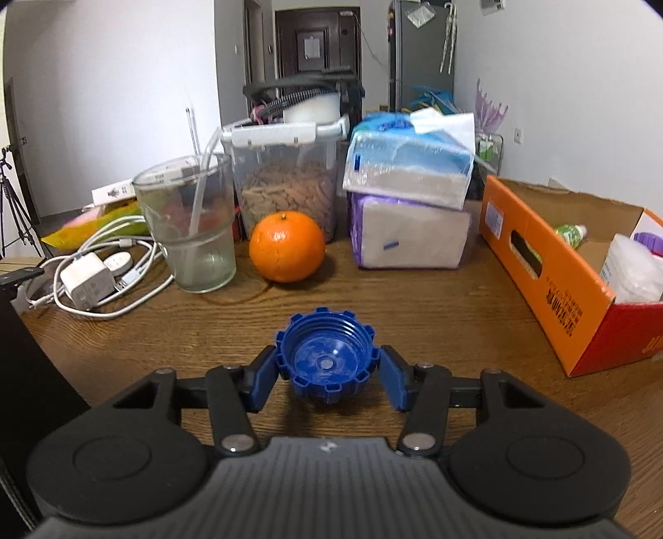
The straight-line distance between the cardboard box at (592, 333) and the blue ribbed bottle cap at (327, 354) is 168 mm.
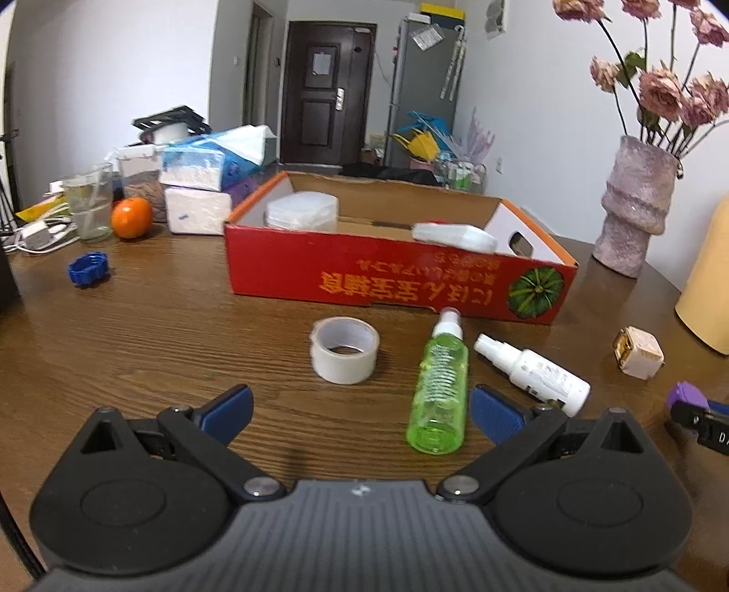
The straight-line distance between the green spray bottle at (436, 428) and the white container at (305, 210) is 206 mm.
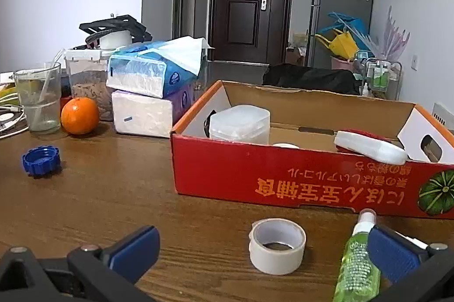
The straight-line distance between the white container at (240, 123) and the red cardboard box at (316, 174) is 90 mm.
